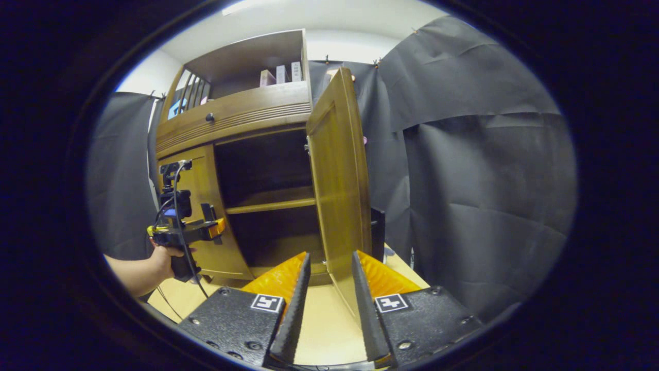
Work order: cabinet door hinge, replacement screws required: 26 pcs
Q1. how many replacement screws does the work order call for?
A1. 26 pcs

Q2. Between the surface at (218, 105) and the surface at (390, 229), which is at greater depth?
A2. surface at (390, 229)

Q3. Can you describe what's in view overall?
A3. A wooden cabinet stands against black draped sheets, with its right door swung open to show an empty-looking shelved interior. A hand on the left holds a black device with cables, and two orange-backed gripper fingers with printed markers reach in from the bottom.

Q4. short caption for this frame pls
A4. Gripper facing an open wooden cabinet

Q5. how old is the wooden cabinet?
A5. The photo doesn't show how old the cabinet is.

